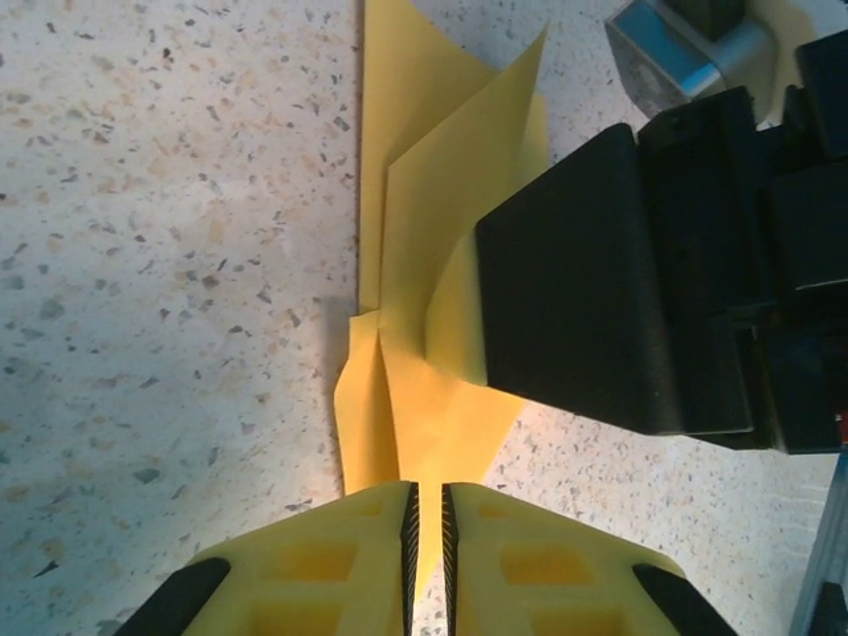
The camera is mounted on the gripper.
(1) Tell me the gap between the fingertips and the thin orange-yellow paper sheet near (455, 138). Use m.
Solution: Right now, the thin orange-yellow paper sheet near (455, 138) is 0.120 m from the gripper tips.
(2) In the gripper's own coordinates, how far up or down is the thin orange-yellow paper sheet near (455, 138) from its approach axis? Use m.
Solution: In the gripper's frame, the vertical correction needed to align with the thin orange-yellow paper sheet near (455, 138) is 0.048 m up.
